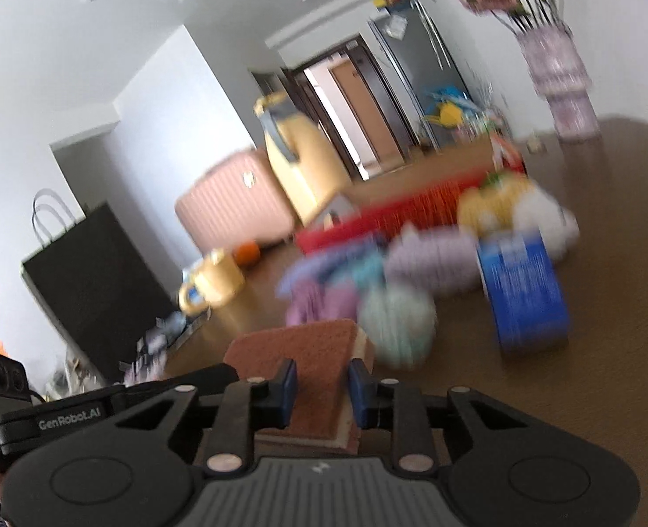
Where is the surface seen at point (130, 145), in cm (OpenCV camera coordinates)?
(-226.3, -143.9, 318.4)

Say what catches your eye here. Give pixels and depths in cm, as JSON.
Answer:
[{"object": "black paper bag", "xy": [98, 290], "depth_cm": 57.0}, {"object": "blue pack", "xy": [523, 294], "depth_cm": 19.0}, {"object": "pale teal ball", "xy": [398, 320], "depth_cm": 24.7}]

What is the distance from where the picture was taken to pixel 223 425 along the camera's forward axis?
7.2 centimetres

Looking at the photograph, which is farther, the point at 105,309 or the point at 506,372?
the point at 105,309

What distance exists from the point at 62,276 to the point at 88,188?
14.056 ft

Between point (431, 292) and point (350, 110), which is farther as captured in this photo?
point (350, 110)

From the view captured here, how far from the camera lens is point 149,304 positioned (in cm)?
66.3

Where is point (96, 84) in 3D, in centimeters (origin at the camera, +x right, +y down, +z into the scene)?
(-231.6, -190.7, 238.9)

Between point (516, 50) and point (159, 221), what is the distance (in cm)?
386.1

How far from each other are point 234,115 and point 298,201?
2.54 metres

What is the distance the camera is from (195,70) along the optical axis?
2605 mm

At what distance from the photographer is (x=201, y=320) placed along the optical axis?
0.60 m

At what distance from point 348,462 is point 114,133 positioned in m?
4.32

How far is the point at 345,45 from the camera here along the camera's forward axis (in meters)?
4.00

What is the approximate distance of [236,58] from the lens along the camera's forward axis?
3.10 m

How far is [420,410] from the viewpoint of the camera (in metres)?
0.08

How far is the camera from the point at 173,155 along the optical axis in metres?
3.12

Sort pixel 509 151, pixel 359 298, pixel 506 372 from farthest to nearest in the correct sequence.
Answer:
pixel 509 151 > pixel 359 298 > pixel 506 372
